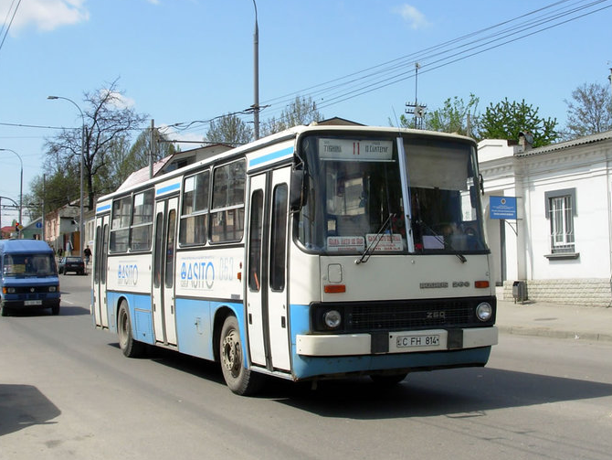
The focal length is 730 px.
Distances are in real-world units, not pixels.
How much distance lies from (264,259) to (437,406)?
2508mm

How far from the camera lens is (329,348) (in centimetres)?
716

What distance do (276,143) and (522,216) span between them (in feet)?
57.1

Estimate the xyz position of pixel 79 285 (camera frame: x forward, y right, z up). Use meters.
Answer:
(43.95, -13.64, -3.35)

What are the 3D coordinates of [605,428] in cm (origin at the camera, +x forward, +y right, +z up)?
(665, 274, -182)

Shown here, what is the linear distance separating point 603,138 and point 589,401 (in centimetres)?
1455

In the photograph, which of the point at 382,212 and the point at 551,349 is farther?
the point at 551,349

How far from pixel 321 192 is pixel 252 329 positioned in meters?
1.94

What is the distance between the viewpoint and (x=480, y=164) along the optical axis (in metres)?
25.6

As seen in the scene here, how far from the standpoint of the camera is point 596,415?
23.7ft

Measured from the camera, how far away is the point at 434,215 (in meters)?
7.88

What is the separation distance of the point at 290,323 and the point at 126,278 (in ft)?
22.2

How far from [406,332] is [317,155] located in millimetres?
2050

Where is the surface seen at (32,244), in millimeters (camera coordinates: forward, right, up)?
(26089, -9750, -521)

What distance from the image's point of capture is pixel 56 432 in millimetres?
7261

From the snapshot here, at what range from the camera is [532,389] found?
29.5ft

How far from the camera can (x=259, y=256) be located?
8341mm

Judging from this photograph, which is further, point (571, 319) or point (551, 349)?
point (571, 319)

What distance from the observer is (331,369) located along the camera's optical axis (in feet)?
24.1

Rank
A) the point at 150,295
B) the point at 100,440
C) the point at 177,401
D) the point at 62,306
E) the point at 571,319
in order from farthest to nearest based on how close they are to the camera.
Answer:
the point at 62,306
the point at 571,319
the point at 150,295
the point at 177,401
the point at 100,440

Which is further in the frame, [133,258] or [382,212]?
[133,258]

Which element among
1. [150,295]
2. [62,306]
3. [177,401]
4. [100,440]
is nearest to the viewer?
[100,440]

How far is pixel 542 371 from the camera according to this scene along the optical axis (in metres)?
10.6
